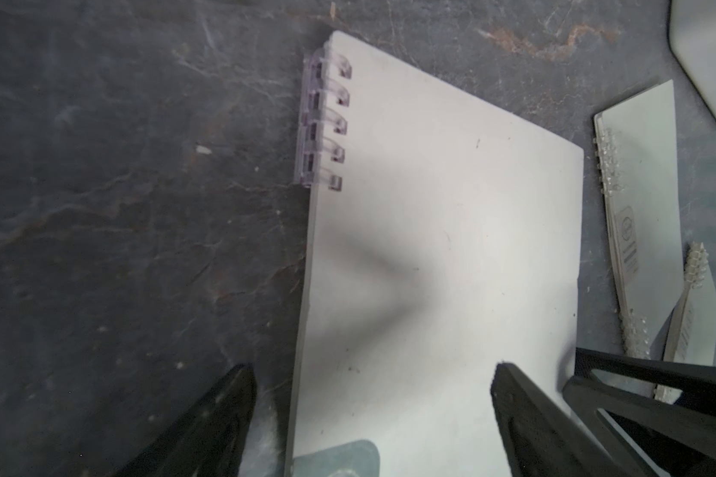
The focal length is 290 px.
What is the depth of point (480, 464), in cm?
14.8
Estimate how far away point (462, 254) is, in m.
0.136
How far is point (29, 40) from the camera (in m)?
0.071
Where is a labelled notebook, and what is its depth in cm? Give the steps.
Position in the image: (636, 125)
Edges: (633, 96), (649, 345)
Span in pixels = sqrt((649 - 633)^2 + (345 - 96)^2) = 250 px
Physical span ≈ 21.1 cm
Distance from the camera = focal length * physical span / span in pixels = 290 * 21.1 / 250 = 24.5 cm
